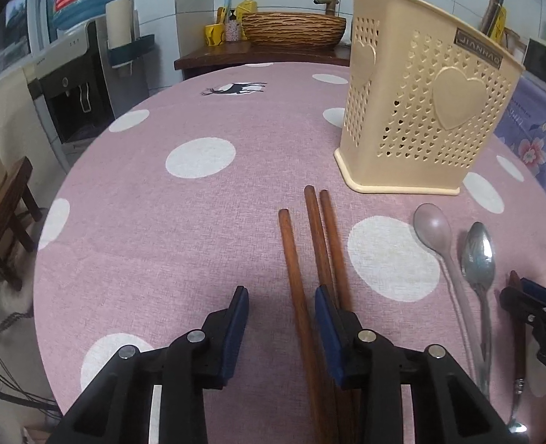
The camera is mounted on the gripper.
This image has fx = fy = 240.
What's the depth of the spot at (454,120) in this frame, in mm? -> ~126 mm
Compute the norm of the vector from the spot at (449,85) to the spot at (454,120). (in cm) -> ~3.1 cm
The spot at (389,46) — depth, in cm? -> ~9.6 cm
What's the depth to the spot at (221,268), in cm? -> ~14.1 cm
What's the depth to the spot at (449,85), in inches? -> ~4.1 in
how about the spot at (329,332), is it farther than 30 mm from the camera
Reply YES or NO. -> YES
